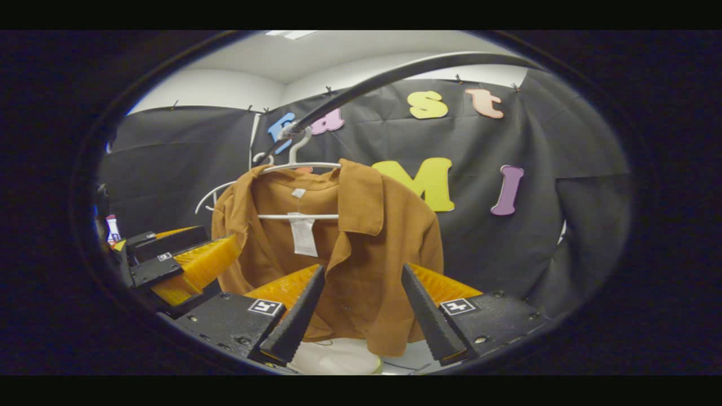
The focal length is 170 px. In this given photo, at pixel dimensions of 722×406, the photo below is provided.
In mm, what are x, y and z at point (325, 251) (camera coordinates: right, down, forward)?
(-62, 67, 282)

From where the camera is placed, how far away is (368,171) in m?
0.22

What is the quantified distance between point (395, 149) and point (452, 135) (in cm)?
28.1

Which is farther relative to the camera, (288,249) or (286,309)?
(288,249)

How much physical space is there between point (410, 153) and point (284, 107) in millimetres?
909

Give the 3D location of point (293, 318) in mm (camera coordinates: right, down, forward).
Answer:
(-34, 58, 64)

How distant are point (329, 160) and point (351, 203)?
721 millimetres

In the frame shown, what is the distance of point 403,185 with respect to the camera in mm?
223

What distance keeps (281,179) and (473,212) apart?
68.7 cm

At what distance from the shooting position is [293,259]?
0.30 m

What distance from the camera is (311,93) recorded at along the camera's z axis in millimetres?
747

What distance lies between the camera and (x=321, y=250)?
0.28 metres

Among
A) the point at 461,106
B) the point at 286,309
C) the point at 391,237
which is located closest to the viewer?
the point at 286,309

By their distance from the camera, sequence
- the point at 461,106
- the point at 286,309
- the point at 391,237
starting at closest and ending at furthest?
the point at 286,309 < the point at 391,237 < the point at 461,106

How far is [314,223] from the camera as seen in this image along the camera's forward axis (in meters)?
0.27

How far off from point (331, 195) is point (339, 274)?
0.15 m

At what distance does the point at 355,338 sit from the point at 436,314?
0.49 metres

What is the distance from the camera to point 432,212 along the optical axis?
0.695 ft

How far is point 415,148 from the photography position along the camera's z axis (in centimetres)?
67.3

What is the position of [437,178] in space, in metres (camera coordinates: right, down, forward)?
(0.328, -0.185, 0.662)

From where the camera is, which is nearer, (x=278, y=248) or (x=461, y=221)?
(x=278, y=248)

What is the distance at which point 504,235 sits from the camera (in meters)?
0.53

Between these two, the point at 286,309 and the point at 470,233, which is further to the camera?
the point at 470,233
